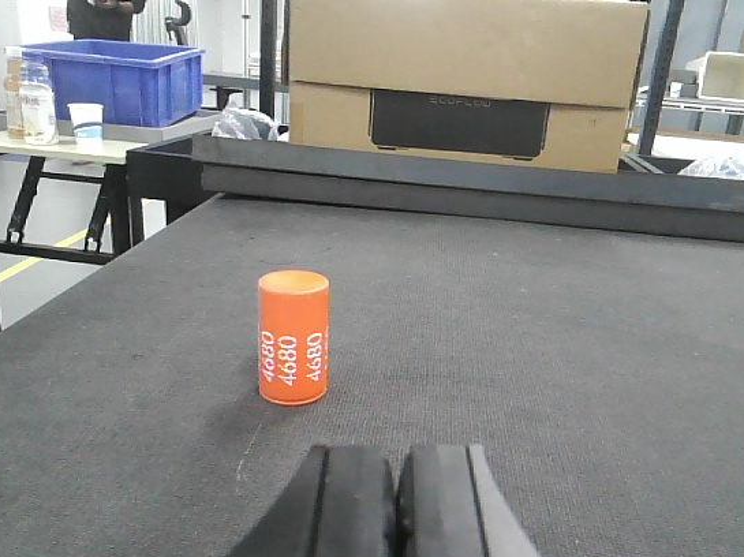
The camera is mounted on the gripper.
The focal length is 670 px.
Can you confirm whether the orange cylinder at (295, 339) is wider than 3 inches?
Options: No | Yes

No

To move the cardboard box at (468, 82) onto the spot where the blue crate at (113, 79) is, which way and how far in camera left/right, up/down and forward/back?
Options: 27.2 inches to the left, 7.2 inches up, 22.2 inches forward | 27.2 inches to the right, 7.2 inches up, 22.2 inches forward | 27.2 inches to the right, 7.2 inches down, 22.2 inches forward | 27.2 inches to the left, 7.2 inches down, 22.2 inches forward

27.2 inches to the left, 7.2 inches up, 22.2 inches forward

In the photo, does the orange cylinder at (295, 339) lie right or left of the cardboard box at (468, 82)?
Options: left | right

left

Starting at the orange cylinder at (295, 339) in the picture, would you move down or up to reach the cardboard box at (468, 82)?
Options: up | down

up

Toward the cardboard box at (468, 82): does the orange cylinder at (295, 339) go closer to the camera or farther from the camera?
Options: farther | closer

farther

